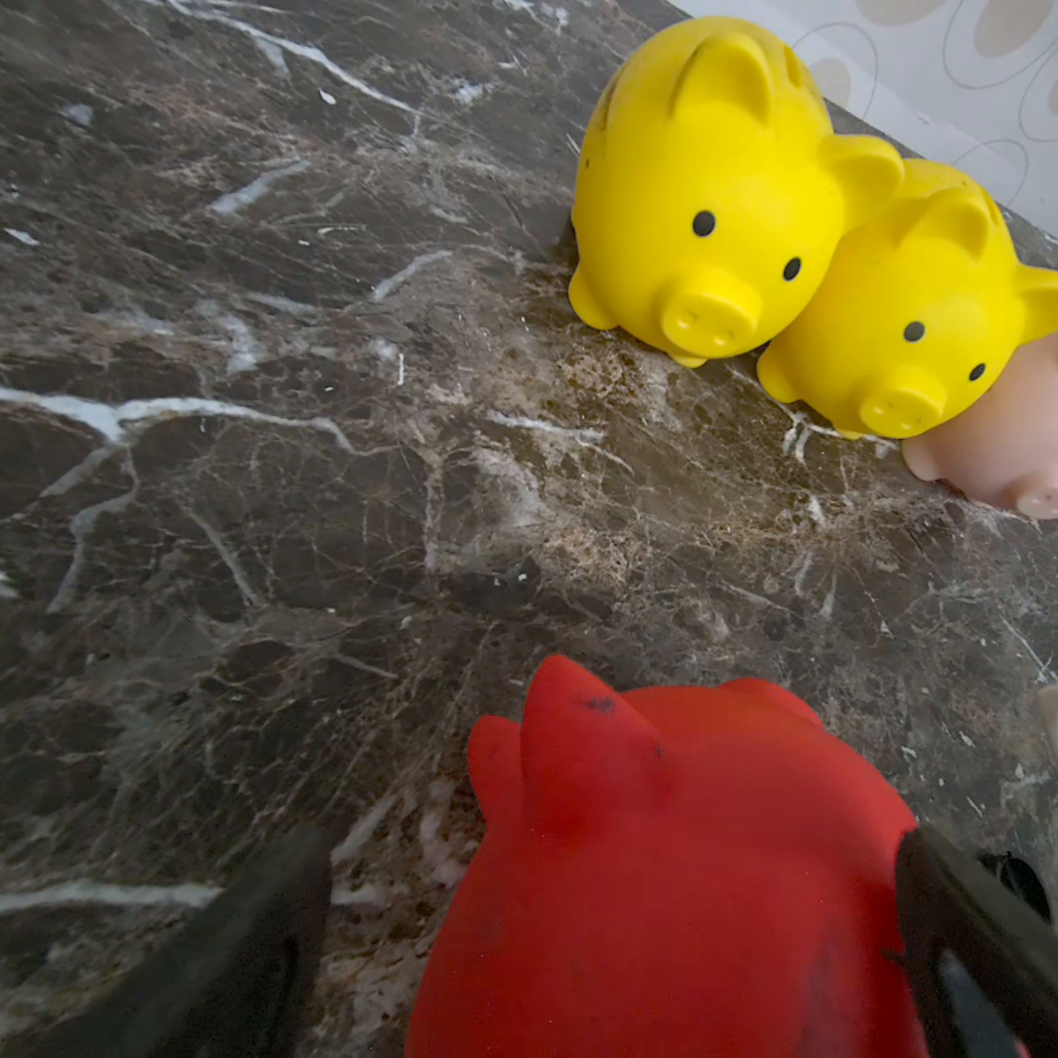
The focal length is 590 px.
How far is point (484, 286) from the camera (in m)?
0.238
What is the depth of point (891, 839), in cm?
10.1
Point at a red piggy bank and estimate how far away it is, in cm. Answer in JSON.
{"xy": [747, 972], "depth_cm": 8.3}
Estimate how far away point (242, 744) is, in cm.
14.7
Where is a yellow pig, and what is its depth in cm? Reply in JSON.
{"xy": [723, 189], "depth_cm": 19.0}
